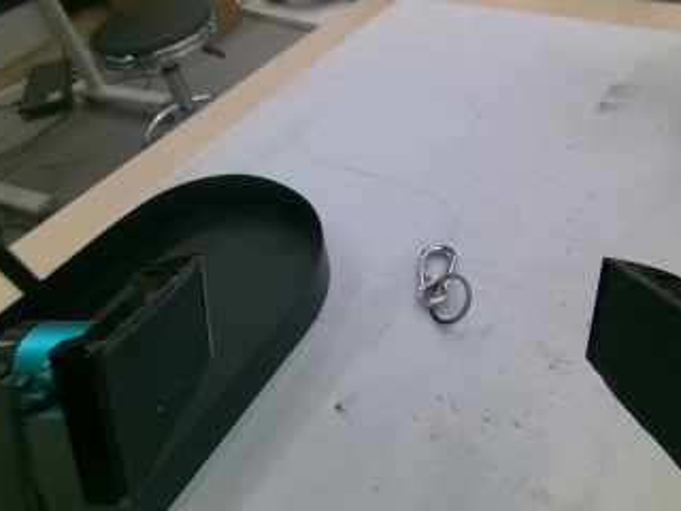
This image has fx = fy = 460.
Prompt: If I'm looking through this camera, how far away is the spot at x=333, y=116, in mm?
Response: Approx. 428mm.

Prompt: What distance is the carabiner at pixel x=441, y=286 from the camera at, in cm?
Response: Approx. 28.2cm.

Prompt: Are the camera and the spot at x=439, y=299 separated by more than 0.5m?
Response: No.

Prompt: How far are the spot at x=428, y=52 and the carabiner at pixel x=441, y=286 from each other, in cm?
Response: Approx. 31.1cm.

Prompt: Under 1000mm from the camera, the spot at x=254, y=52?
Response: No.

